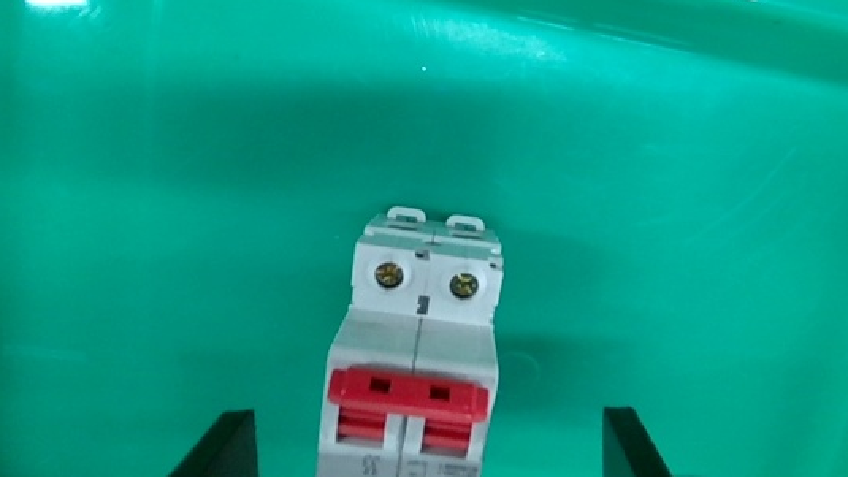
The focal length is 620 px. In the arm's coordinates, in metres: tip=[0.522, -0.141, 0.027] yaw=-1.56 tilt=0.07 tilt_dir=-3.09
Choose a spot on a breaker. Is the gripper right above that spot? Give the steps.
Breaker: at (406, 393)
Where the gripper would land: (429, 422)
Gap right in the image ≈ -0.003 m
Gap up in the image ≈ 0.029 m
Image right, in the arm's axes = (cos(yaw), sin(yaw)) = (cos(-1.56), sin(-1.56)) = (0.011, -1.000)
Image up, in the arm's axes = (-sin(yaw), cos(yaw)) = (1.000, 0.011)
Move = gap right × image right + gap up × image up = -0.003 × (0.011, -1.000) + 0.029 × (1.000, 0.011) = (0.029, 0.003) m
Target = tip + move = (0.522, -0.141) + (0.029, 0.003) = (0.551, -0.138) m
Distance to move = √(0.029² + 0.003²) = 0.029 m
Lined up (within 0.02 m)? 0.029 ≥ 0.02, so no
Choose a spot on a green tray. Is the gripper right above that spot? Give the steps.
Green tray: at (672, 133)
Where the gripper would land: (429, 422)
Gap right in the image ≈ 0.072 m
Gap up in the image ≈ 0.073 m
Image right, in the arm's axes = (cos(yaw), sin(yaw)) = (cos(-1.56), sin(-1.56)) = (0.011, -1.000)
Image up, in the arm's axes = (-sin(yaw), cos(yaw)) = (1.000, 0.011)
Move = gap right × image right + gap up × image up = 0.072 × (0.011, -1.000) + 0.073 × (1.000, 0.011) = (0.074, -0.071) m
Target = tip + move = (0.522, -0.141) + (0.074, -0.071) = (0.596, -0.212) m
Distance to move = √(0.074² + (-0.071)²) = 0.103 m
Lined up (within 0.02 m)? 0.103 ≥ 0.02, so no
